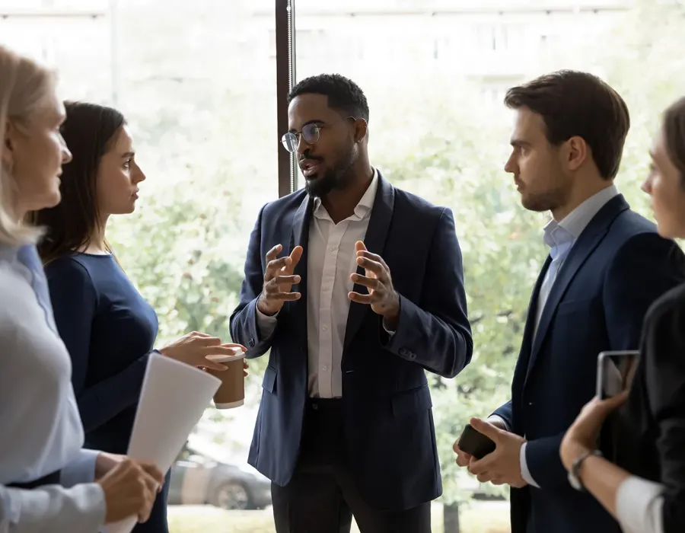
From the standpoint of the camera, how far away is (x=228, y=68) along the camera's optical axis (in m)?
3.00

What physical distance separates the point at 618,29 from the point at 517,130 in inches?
50.1

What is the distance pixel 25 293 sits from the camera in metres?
1.23

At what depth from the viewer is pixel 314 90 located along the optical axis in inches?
89.2

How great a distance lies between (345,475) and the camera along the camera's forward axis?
2.10m

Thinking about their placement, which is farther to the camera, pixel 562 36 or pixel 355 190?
pixel 562 36

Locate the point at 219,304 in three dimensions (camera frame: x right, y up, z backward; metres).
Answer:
(-0.53, -0.17, -3.10)

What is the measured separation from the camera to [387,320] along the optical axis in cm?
202

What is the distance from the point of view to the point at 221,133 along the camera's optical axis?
3.06 m

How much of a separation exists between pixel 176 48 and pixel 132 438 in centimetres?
211

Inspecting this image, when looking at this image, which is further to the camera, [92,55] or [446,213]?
[92,55]

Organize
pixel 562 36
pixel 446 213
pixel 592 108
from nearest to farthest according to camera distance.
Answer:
pixel 592 108
pixel 446 213
pixel 562 36

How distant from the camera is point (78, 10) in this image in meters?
3.03

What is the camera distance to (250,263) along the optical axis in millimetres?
2344

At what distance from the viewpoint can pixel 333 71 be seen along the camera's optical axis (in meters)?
2.90

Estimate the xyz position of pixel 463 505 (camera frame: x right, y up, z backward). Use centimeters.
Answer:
(50, -100, -300)

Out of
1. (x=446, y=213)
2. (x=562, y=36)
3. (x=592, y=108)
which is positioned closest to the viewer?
(x=592, y=108)

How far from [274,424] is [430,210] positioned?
0.80m

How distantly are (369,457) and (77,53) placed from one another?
213 centimetres

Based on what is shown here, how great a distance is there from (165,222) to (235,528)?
137 cm

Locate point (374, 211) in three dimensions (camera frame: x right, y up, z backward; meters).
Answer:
(0.10, 0.17, -2.19)

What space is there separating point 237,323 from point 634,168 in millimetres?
1648

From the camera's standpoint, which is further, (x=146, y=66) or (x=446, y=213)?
(x=146, y=66)
